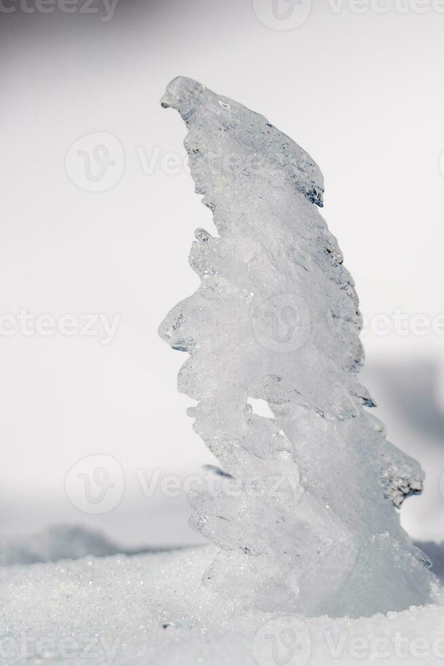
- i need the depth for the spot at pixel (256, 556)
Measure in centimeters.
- Depth: 37.9 cm.
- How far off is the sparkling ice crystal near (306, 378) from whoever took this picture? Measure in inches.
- 15.1 in, roughly.
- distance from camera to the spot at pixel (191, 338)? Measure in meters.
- 0.383 m or so.
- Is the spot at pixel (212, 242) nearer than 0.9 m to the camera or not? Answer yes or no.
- Yes.
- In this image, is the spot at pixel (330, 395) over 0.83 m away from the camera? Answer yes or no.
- No.
